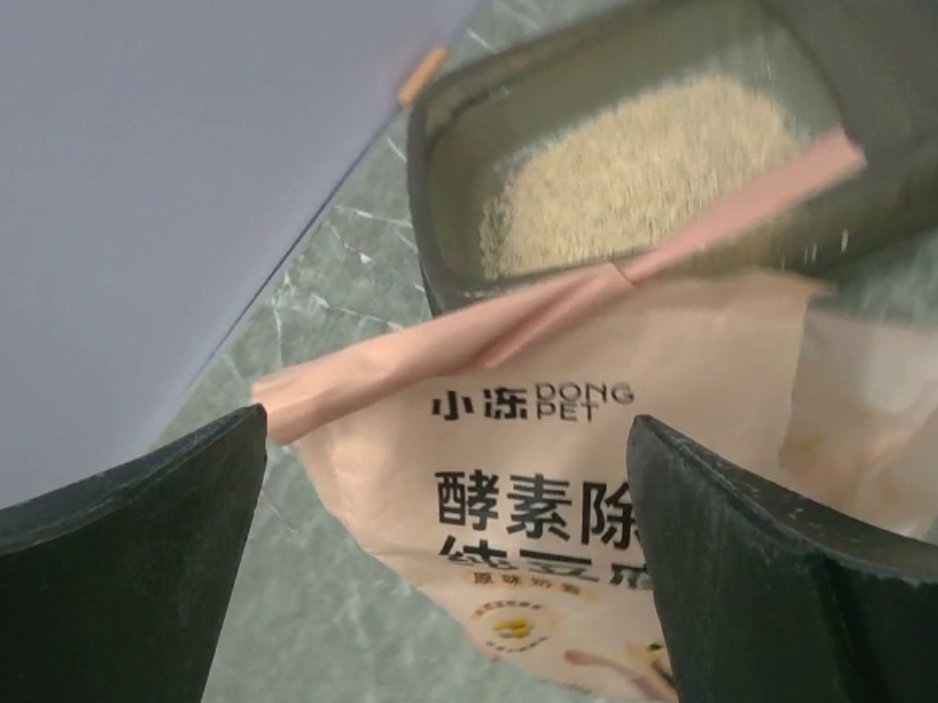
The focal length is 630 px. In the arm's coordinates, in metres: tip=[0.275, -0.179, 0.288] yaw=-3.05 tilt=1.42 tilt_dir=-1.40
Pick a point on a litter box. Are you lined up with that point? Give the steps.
Litter box: at (856, 47)
Spot straight below the gripper: (573, 519)
Offset right in the picture ≈ 0.163 m
Offset up in the picture ≈ 0.288 m
Picture right, in the arm's axes = (cos(yaw), sin(yaw)) = (cos(-3.05), sin(-3.05)) = (-0.996, -0.091)
Picture up, in the arm's axes = (-sin(yaw), cos(yaw)) = (0.091, -0.996)
Move = offset right × picture right + offset up × picture up = 0.163 × (-0.996, -0.091) + 0.288 × (0.091, -0.996) = (-0.136, -0.302) m
Target = tip + move = (0.275, -0.179) + (-0.136, -0.302) = (0.139, -0.481) m
Length of the move = √((-0.136)² + (-0.302)²) = 0.331 m
Lined up (within 0.02 m)? 0.331 ≥ 0.02, so no
